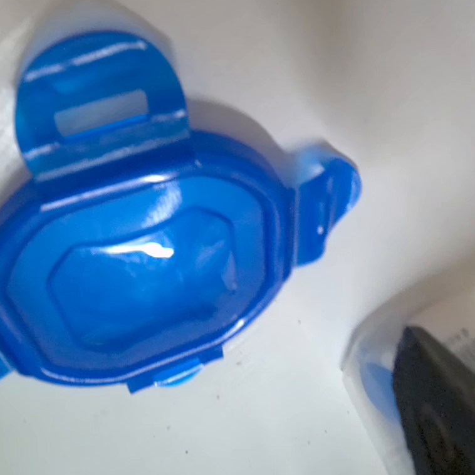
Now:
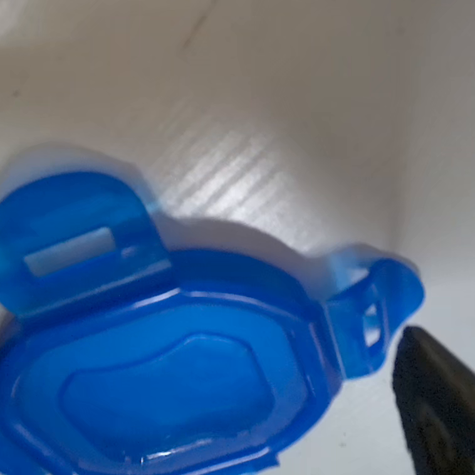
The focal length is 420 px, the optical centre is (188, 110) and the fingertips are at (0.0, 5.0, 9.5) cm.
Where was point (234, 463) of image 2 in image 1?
[186, 354]
